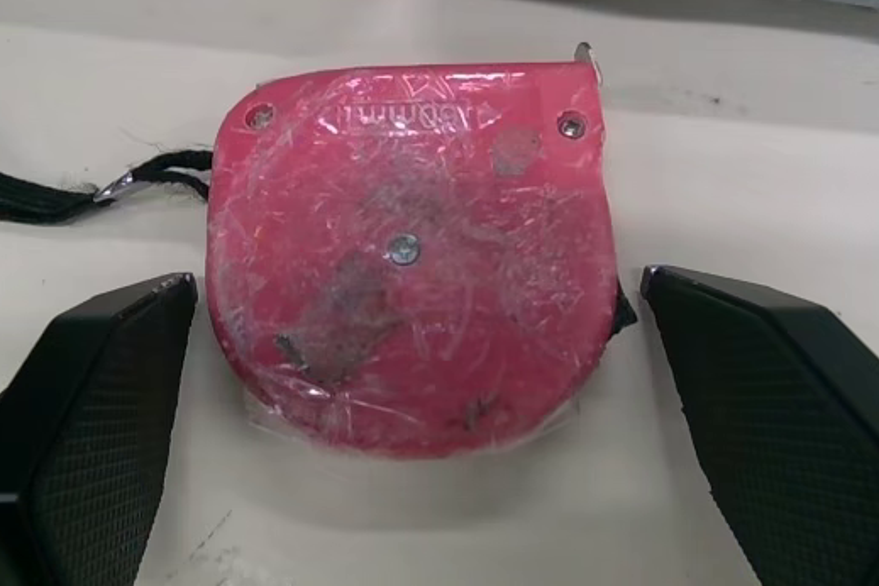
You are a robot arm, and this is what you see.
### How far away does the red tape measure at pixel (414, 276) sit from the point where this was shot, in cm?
8.5

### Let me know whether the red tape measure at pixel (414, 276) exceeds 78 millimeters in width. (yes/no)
No

